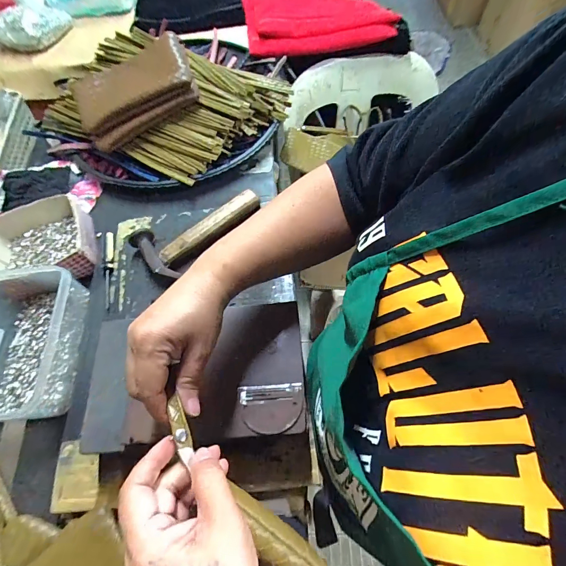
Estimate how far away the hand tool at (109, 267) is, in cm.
48.9
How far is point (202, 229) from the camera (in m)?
0.491
